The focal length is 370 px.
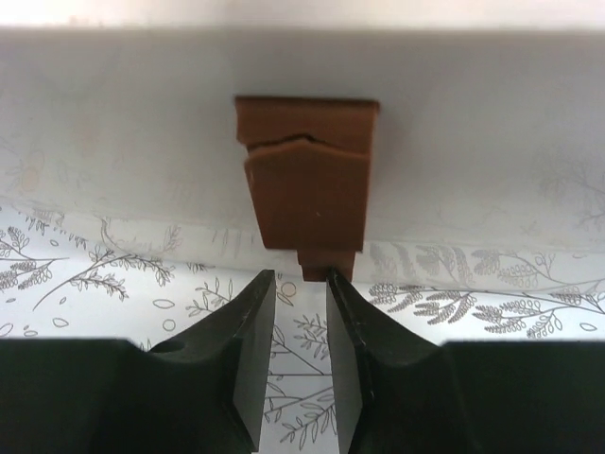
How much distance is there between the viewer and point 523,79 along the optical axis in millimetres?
60

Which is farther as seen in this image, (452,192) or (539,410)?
(452,192)

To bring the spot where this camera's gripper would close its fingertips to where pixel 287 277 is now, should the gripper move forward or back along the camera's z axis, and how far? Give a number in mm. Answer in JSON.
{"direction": "forward", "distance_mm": 36}

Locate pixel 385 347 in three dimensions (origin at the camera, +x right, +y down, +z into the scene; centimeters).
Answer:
(1.7, 2.3, 7.5)

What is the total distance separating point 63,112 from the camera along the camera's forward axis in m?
0.082

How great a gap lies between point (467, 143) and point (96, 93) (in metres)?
0.076

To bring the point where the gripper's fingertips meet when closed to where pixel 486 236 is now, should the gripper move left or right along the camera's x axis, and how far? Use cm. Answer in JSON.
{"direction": "right", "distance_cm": 6.0}

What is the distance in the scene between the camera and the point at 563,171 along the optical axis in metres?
0.082

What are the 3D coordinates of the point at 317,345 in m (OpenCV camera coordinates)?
(0.007, 0.054, 0.174)

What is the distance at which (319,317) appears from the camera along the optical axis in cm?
17.8

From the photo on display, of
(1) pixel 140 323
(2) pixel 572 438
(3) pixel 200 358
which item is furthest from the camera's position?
(1) pixel 140 323

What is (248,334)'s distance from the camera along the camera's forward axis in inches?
3.30

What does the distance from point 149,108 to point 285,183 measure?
32mm

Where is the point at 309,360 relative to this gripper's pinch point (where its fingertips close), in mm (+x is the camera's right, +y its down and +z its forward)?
(5, 41, 24)

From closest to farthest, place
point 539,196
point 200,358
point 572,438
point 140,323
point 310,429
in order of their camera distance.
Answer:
point 572,438 → point 200,358 → point 539,196 → point 310,429 → point 140,323

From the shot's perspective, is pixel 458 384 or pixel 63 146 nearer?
pixel 458 384

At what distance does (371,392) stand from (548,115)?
5.8cm

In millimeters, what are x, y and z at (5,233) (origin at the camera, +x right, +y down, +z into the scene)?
(-170, 1, 209)

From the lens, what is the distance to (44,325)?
19.0 centimetres

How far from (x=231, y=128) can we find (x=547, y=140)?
0.064m

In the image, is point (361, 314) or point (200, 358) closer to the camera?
point (200, 358)

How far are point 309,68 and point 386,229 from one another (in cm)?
6.8

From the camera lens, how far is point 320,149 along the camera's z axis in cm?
7.4

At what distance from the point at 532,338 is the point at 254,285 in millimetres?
131

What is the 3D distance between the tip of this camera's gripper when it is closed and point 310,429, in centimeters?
7.1

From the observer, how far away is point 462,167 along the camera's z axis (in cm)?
8.4

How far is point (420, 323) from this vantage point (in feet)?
0.566
